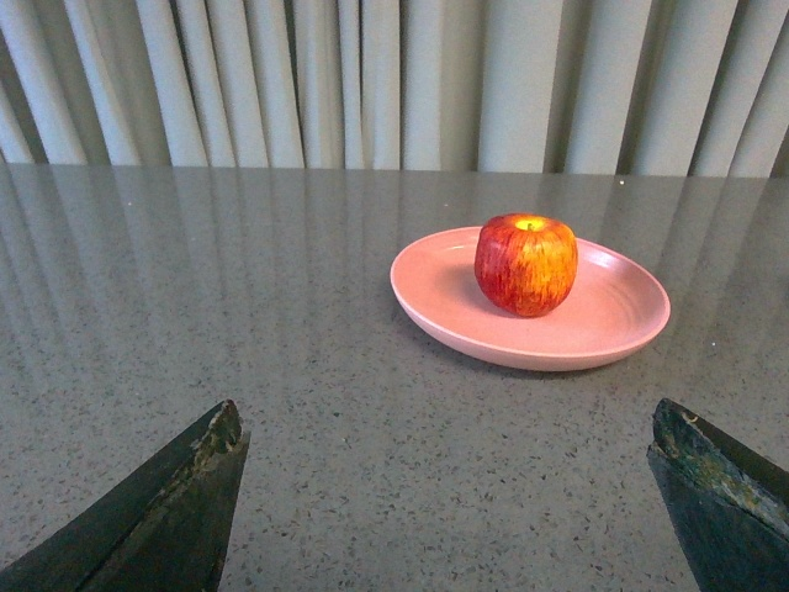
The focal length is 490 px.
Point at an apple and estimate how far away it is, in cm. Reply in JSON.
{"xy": [527, 252], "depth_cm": 31.7}
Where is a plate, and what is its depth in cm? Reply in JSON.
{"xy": [614, 311], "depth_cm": 35.4}
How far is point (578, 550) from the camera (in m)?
0.201
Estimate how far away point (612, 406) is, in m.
0.278
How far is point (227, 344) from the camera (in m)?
0.325
